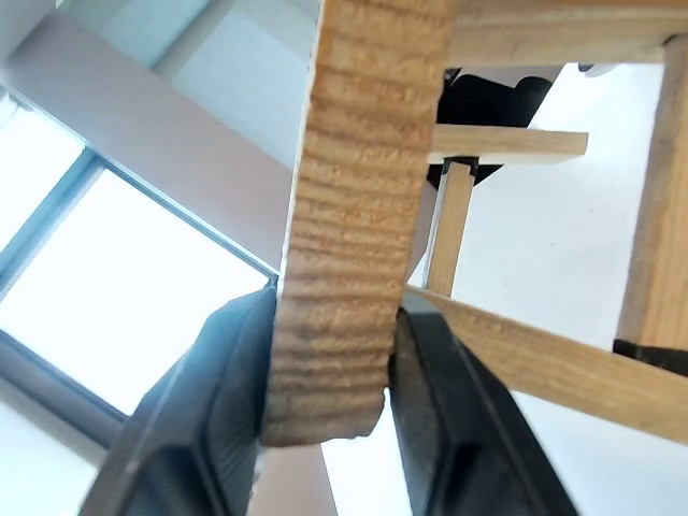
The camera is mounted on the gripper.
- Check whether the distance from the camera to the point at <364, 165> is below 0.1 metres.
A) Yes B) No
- A) Yes
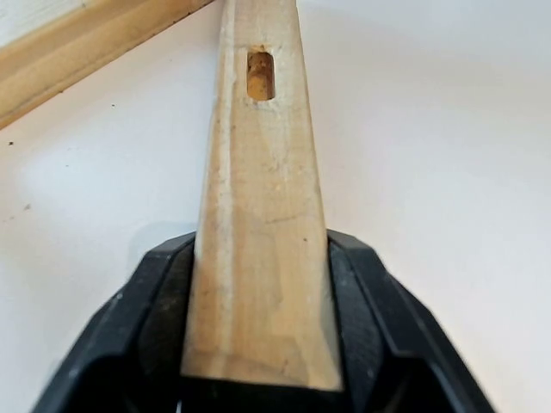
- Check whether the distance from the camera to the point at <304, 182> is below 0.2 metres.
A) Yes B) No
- A) Yes
